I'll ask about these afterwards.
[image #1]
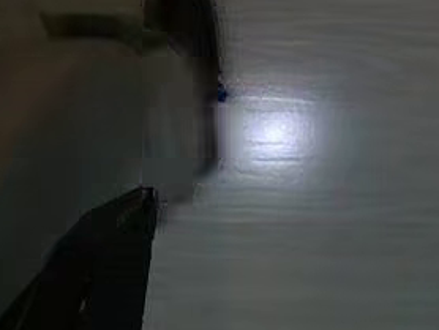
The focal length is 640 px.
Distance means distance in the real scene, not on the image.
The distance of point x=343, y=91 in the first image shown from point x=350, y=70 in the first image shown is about 20 mm.
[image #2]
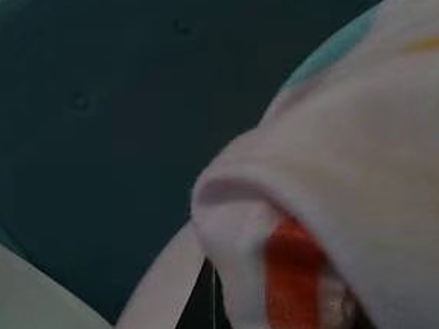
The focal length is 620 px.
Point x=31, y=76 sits 884 mm from the camera.
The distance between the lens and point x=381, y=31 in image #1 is 552 mm.
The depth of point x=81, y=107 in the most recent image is 903 mm.
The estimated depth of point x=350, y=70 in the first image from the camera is 564 mm.
